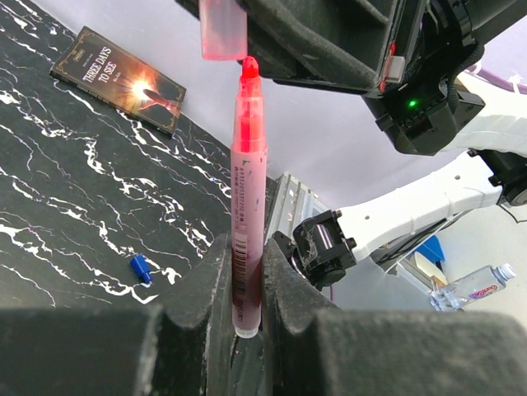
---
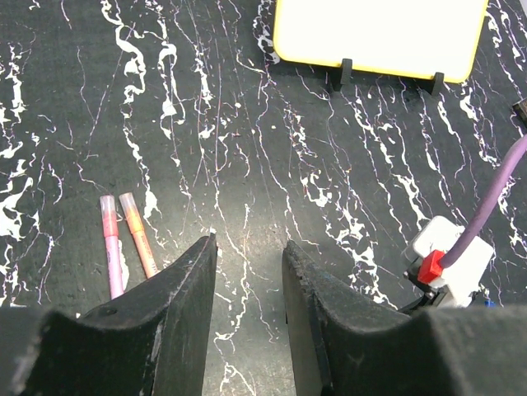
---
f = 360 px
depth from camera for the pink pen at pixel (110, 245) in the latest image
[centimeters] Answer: 31.8
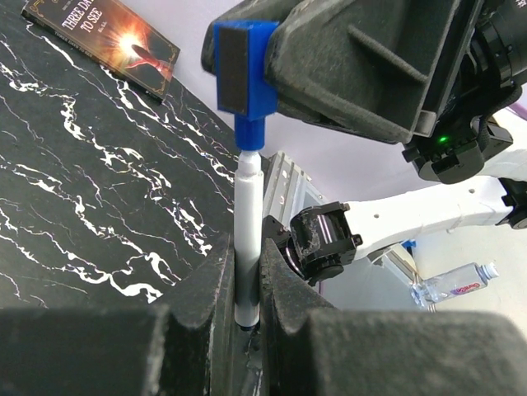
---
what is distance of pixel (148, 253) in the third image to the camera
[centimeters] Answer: 40.2
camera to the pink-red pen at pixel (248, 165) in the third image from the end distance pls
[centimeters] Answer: 10.5
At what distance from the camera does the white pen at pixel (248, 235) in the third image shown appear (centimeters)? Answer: 11.6
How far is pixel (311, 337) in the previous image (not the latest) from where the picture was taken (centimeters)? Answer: 8.3
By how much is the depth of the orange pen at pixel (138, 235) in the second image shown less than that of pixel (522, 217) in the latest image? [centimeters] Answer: 9.6
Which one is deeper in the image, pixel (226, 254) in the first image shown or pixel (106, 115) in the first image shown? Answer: pixel (106, 115) in the first image shown
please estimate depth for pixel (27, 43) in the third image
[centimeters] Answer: 42.8
